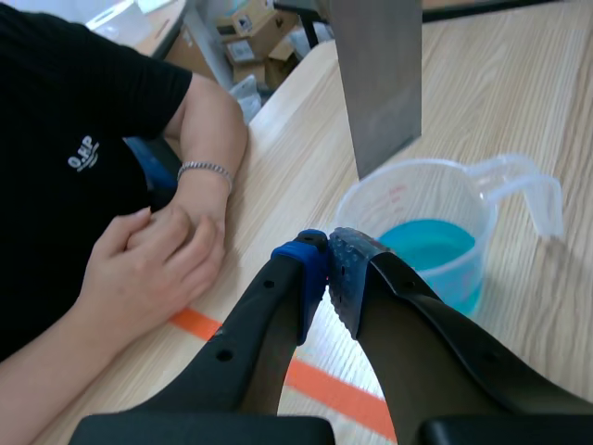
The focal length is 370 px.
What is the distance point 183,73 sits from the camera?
1.736ft

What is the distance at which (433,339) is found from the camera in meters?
0.074

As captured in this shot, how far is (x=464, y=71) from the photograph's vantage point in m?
0.431

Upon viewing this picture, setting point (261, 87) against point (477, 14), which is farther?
point (261, 87)

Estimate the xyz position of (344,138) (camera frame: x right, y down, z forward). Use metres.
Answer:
(0.054, -0.110, 0.438)

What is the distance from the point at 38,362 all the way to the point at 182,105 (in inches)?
14.43

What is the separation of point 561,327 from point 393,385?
193 mm

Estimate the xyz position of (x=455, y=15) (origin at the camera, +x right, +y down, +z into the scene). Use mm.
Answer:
(235, -323, 542)

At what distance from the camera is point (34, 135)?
1.423 ft

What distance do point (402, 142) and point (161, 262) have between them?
23.4cm

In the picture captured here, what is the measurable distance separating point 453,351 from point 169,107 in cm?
53.7

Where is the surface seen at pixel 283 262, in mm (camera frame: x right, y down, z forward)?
(-4, 9, 100)

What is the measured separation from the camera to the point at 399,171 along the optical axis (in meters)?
0.248

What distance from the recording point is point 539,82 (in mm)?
372

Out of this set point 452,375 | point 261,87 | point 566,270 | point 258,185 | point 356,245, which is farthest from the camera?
point 261,87

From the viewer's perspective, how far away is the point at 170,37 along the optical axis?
115.7 centimetres

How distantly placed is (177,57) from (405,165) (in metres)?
1.336

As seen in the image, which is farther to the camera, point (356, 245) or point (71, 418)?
point (71, 418)

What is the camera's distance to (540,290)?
24.3 cm

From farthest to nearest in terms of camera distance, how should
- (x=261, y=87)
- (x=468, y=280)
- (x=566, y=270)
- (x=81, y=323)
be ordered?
(x=261, y=87)
(x=81, y=323)
(x=566, y=270)
(x=468, y=280)

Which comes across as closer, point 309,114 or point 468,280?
point 468,280

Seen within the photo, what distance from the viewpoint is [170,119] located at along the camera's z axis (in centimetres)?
52.7

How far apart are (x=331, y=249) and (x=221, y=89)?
506 mm
